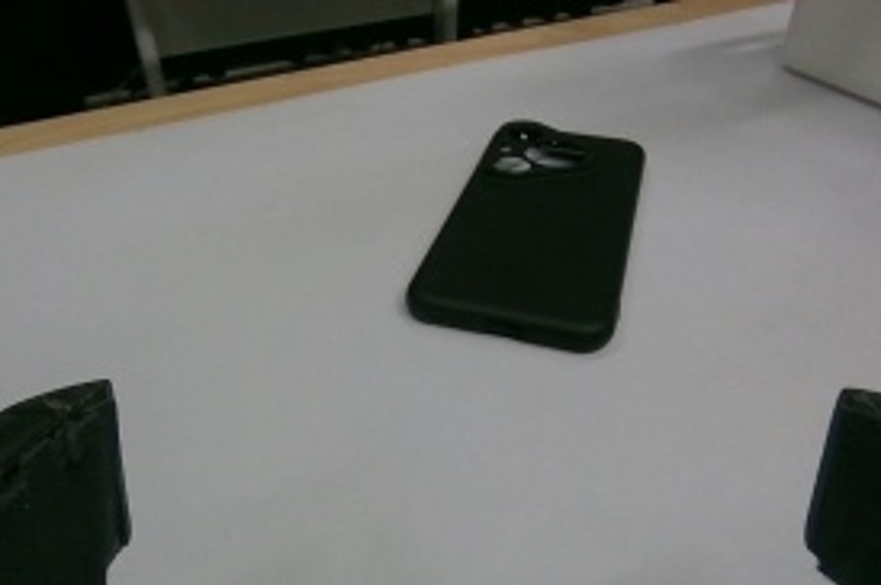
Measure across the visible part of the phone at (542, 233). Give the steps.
Real span: about 7.5 cm
Edge pixels: (448, 215), (628, 250)
Span in pixels = sqrt((628 - 448)^2 + (250 - 215)^2) = 183 px
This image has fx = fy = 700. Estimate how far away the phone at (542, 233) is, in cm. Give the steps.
Depth = focal length * real span / span in pixels = 700 * 7.5 / 183 = 28.7 cm
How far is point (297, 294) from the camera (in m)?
0.277
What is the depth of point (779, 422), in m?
0.223
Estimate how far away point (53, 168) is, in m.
0.361
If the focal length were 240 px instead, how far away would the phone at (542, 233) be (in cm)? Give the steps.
Depth = focal length * real span / span in pixels = 240 * 7.5 / 183 = 9.8 cm
